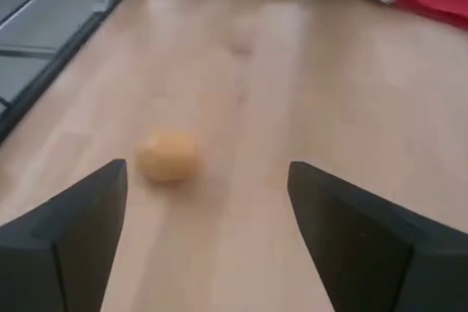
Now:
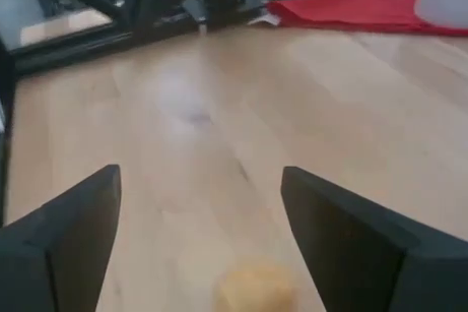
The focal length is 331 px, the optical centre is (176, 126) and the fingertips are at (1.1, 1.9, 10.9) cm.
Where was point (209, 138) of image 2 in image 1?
[237, 69]
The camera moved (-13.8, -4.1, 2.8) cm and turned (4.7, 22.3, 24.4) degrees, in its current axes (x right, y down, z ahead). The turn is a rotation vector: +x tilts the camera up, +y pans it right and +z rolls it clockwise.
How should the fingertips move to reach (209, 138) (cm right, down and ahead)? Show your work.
Same point in image 1: (237, 69)
Lens distortion: small
Corrected for the turn = (237, 69) rotated by (-4.7, -22.3, -24.4) degrees = (87, 103)
Disparity in x = 87 − 209 = -122 px
Pixels from centre = 87 − 176 = -89 px
Depth = (focal length × move right − pixels from centre × move ahead) ÷ disparity = (331 × (-13.8) − (-89) × 2.8) ÷ (-122) = (-4567.8 − (-249.2)) ÷ (-122) = -4318.6 ÷ (-122) = 35.4 cm
Right of the camera = (x − centre x) × depth ÷ focal length = (209 − 176) × 35.4 ÷ 331 = 3.5 cm
Down from the camera = (y − centre y) × depth ÷ focal length = (138 − 126) × 35.4 ÷ 331 = 1.3 cm
Offset = (right, down, depth) − fingertips = (3.5, 1.3, 35.4) − (1.1, 1.9, 10.9) = (2.4, -0.6, 24.5) cm
If I closed now, would that point be between the fingertips? no
